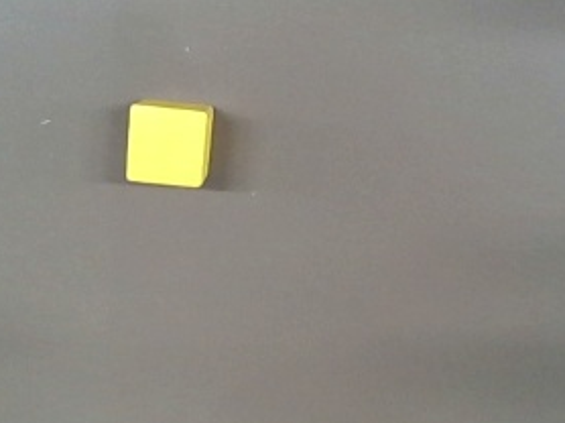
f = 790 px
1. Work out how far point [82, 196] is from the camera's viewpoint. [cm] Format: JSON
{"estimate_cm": 56.2}
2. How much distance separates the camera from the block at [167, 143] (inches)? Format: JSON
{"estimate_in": 19.8}
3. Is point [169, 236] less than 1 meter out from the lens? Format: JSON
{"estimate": true}
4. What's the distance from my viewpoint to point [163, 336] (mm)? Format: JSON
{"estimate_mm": 584}
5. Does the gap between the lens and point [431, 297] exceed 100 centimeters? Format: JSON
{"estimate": false}
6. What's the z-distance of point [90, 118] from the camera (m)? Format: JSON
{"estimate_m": 0.550}
